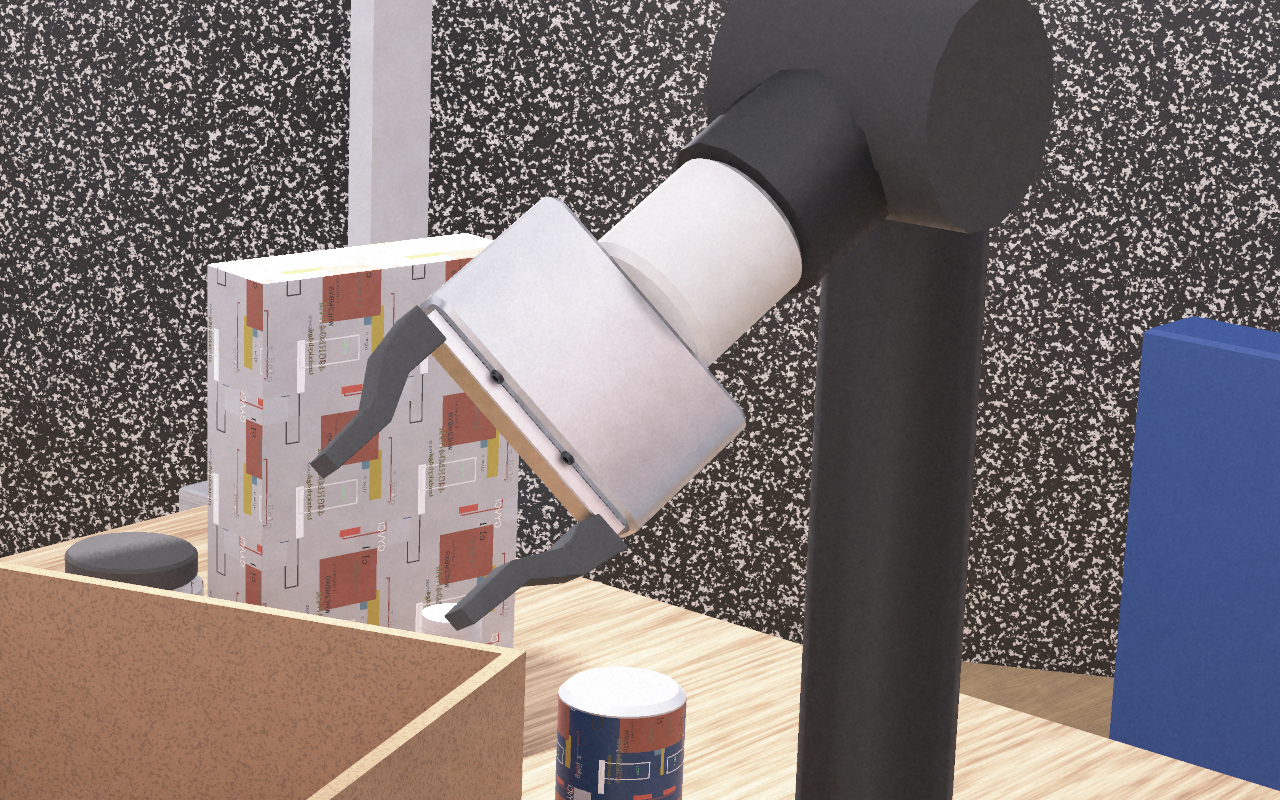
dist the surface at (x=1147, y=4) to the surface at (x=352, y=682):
293cm
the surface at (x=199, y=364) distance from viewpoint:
454cm
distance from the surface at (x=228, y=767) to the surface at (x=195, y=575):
20cm
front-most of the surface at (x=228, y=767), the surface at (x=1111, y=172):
the surface at (x=228, y=767)
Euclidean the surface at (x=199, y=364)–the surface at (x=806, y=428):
98cm
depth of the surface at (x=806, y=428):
436cm
